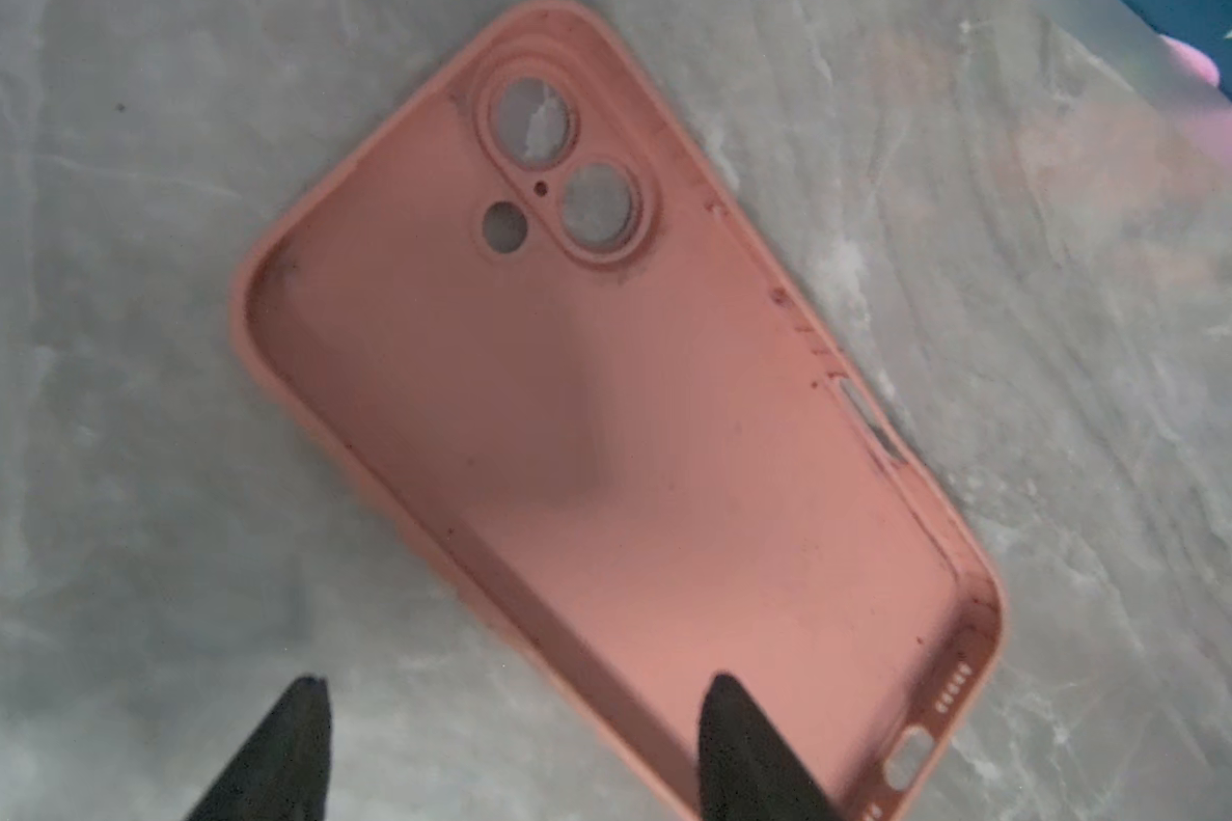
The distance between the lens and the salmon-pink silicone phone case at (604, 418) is 12.1 centimeters.
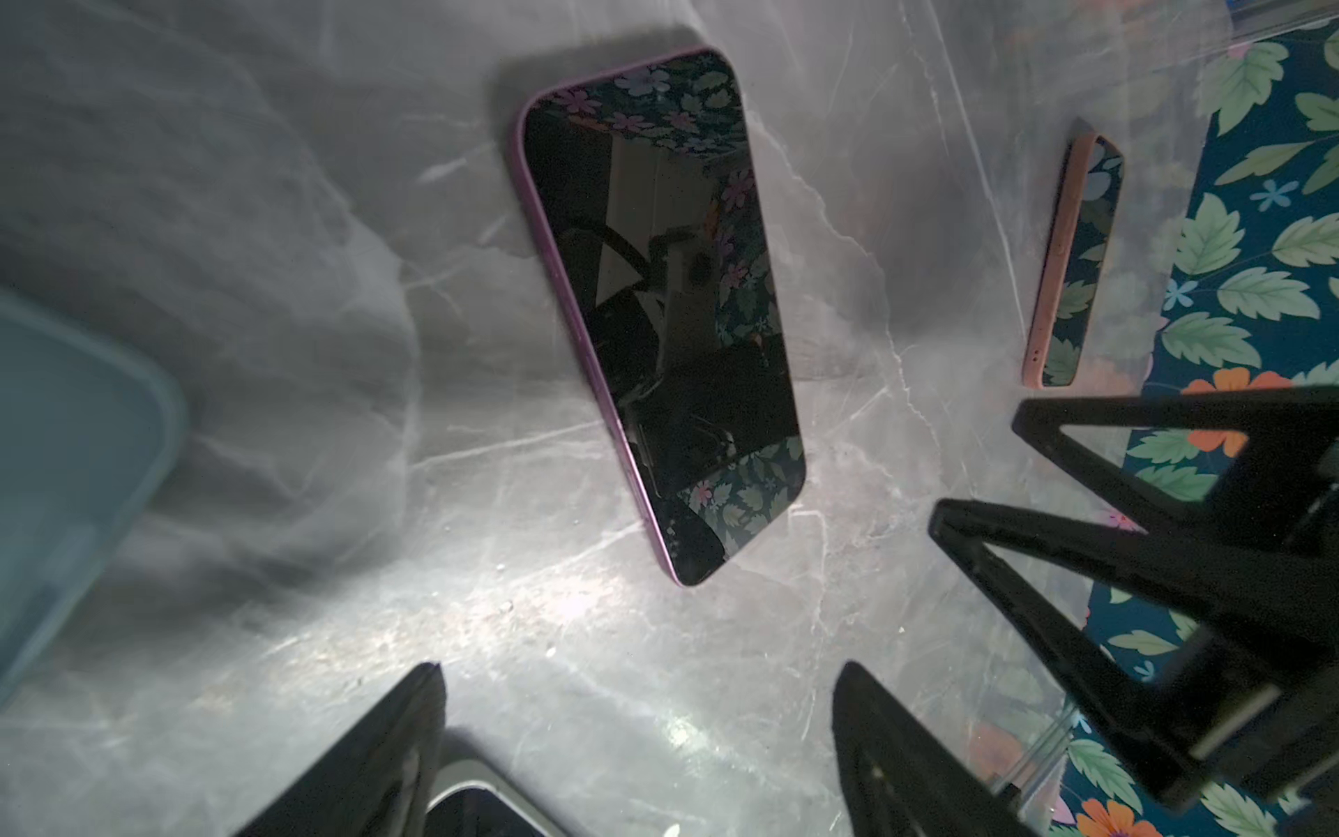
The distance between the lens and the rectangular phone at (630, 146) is 12.0 centimeters.
